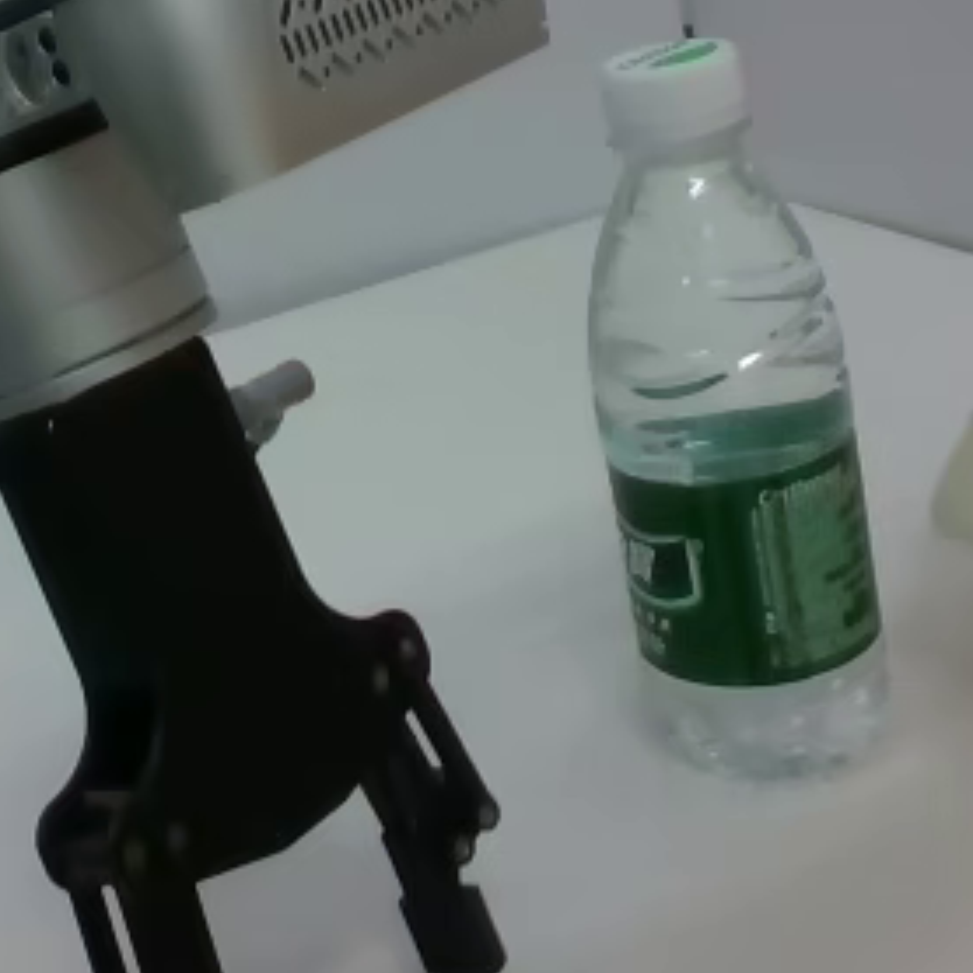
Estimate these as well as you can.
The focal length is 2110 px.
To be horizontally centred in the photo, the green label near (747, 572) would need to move left.
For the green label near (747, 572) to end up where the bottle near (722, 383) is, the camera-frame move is 0.8 cm to the left, 4.5 cm up and 1.0 cm back.
